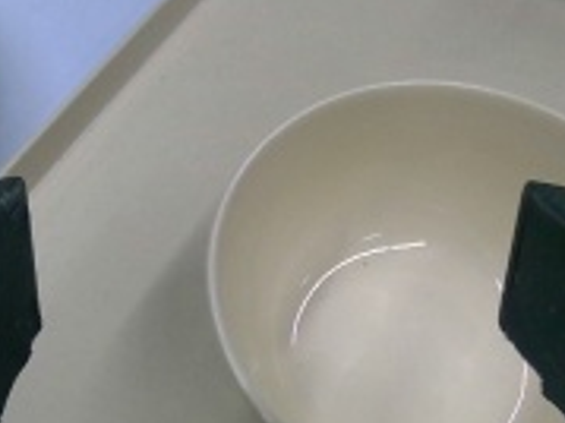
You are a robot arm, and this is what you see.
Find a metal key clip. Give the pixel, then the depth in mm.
There isn't a metal key clip in this view.
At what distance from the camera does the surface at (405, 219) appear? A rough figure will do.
It's about 235 mm away.
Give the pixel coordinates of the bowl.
(430, 301)
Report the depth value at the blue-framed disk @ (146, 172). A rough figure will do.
This photo doesn't show any blue-framed disk.
